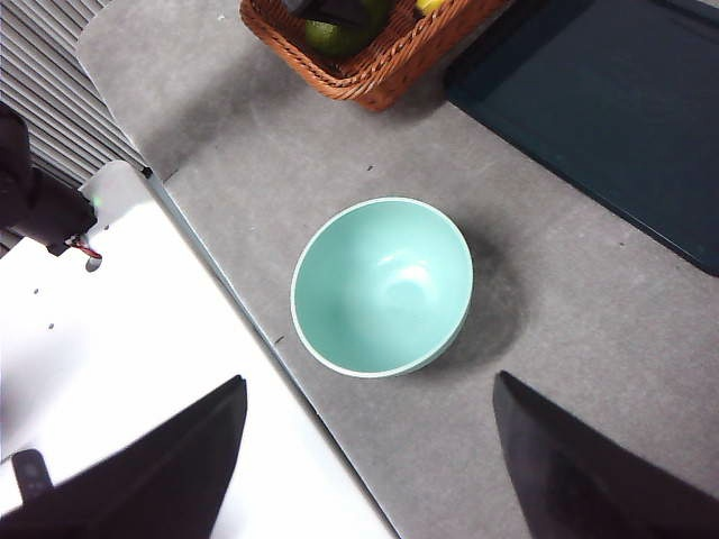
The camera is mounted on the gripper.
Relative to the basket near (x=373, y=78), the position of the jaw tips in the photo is lower.
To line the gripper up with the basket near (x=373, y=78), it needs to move 3 mm to the right.
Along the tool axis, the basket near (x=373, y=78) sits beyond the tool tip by 294 mm.
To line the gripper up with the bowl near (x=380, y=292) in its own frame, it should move 8 mm to the right and 80 mm down.
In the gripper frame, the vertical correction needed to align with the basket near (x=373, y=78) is 67 mm up.
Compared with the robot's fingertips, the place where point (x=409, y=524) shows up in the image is lower.
